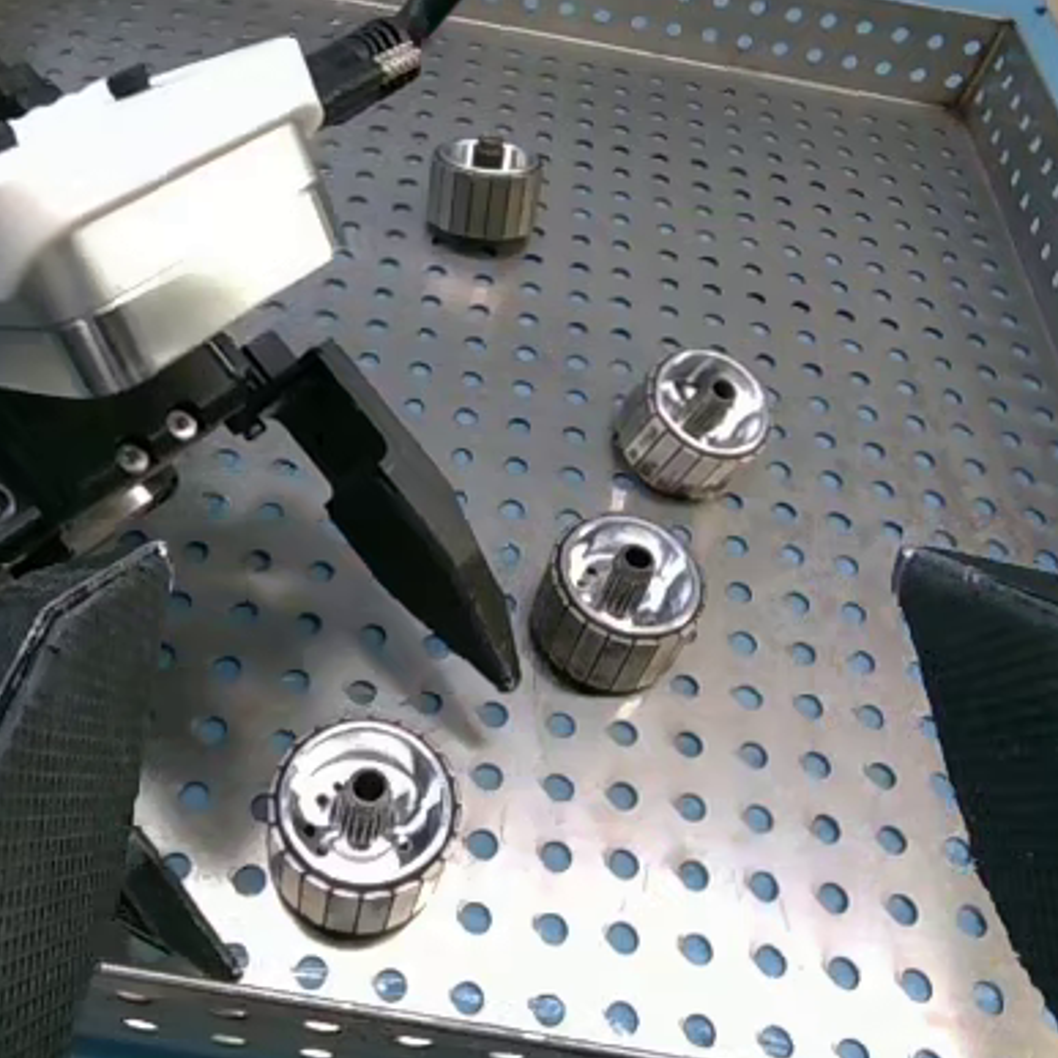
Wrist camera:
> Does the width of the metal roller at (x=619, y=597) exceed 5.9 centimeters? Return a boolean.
false
